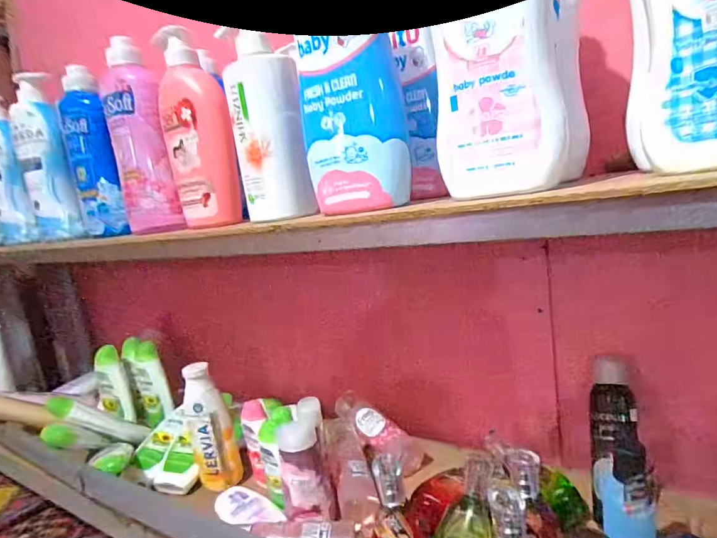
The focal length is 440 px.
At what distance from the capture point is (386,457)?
0.415 m

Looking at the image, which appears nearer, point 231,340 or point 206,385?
point 206,385

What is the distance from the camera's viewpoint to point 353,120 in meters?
0.362

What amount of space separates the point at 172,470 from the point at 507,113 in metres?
0.627

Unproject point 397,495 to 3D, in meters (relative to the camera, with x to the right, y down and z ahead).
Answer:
(0.037, 0.215, 0.415)

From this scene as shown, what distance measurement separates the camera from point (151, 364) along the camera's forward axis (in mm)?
780

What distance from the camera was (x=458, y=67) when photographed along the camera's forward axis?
0.313 m

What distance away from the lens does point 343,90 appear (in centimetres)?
35.9

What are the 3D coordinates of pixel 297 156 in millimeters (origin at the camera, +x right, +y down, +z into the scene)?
(-59, -110, 435)

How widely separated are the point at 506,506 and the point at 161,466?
49.4 cm

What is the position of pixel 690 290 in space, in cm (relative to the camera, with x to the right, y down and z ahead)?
(39.2, 2.6, 52.3)

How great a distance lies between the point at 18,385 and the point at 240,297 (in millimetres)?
617

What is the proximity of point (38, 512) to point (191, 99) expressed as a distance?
2.944 feet

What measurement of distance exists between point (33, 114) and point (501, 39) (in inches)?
27.91

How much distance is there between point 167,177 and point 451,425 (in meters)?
0.525

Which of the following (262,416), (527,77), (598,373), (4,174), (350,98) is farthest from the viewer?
(4,174)

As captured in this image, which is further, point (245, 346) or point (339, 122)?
point (245, 346)

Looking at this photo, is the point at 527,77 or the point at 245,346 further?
the point at 245,346

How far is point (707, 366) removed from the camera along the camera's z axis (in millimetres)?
547

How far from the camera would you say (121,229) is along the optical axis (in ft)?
2.052

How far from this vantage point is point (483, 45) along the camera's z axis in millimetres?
300

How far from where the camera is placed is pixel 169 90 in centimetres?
49.0

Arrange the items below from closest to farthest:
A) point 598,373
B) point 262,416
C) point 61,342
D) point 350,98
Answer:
point 350,98
point 598,373
point 262,416
point 61,342
